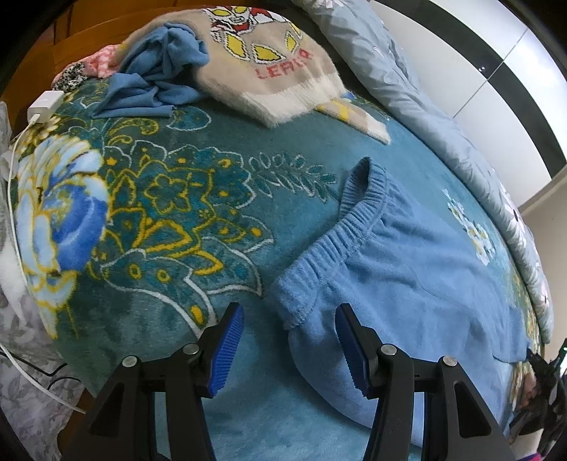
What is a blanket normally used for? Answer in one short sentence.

It is used to keep a person warm in bed.

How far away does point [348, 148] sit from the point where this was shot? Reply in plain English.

The range from the camera to point [348, 148] is 271 mm.

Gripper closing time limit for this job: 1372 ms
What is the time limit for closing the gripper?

1372 ms

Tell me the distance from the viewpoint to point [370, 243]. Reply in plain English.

Point [370, 243] has a depth from the camera of 160 mm.

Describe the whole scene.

Black gripper fingers reach in over a bed covered with a floral blanket, where a crumpled blue cloth is lying. Other fabrics, including a beige one with a yellow and red design, are piled near the wooden headboard. A white cable runs down the left side.

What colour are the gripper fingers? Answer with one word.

Black

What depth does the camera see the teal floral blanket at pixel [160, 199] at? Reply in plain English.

Looking through the camera, the teal floral blanket at pixel [160, 199] is about 142 mm away.

